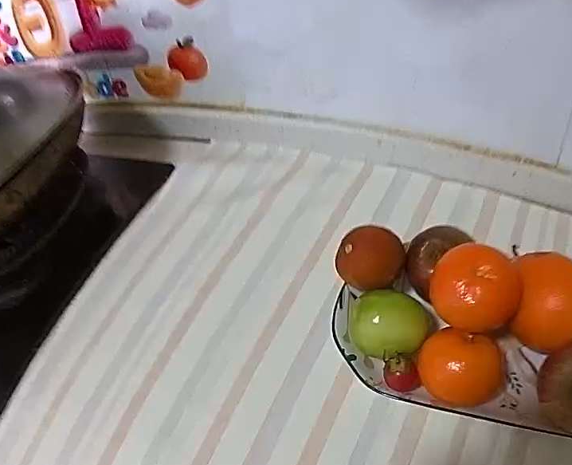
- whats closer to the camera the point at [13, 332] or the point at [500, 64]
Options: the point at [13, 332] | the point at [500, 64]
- the point at [500, 64]
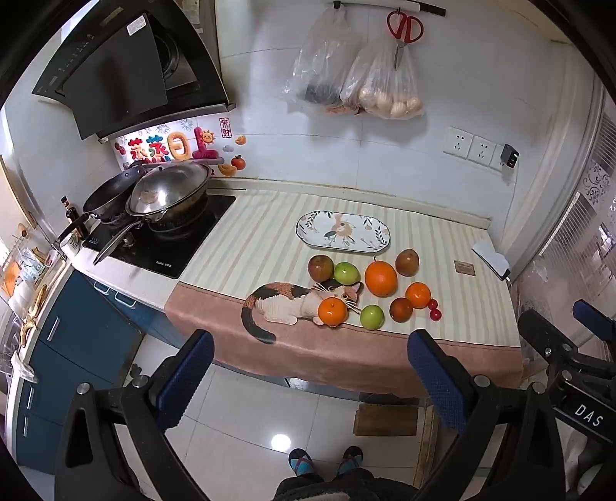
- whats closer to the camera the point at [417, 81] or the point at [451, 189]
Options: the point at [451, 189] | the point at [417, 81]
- the point at [417, 81]
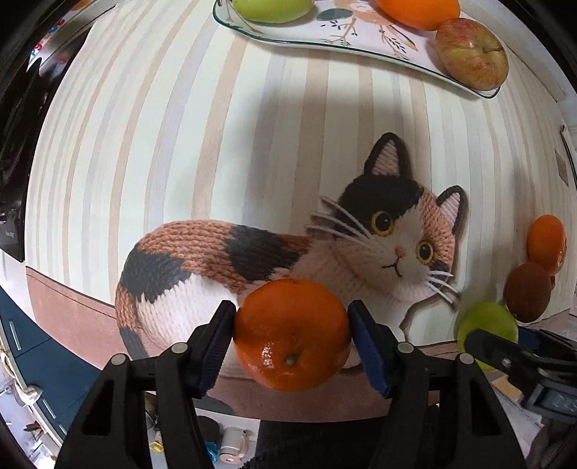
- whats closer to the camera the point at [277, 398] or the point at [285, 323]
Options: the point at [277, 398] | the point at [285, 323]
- the point at [285, 323]
